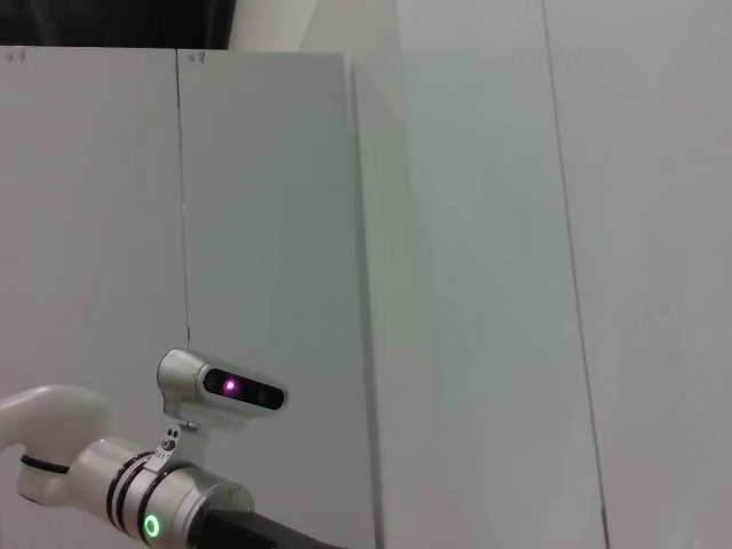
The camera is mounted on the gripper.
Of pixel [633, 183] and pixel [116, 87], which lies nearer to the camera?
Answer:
Pixel [633, 183]
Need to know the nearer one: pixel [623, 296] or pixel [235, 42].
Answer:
Pixel [623, 296]
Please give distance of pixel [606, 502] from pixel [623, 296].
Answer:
19.3 cm
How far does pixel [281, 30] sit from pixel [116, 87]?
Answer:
86.8 cm
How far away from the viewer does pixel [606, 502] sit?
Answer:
63.8 cm
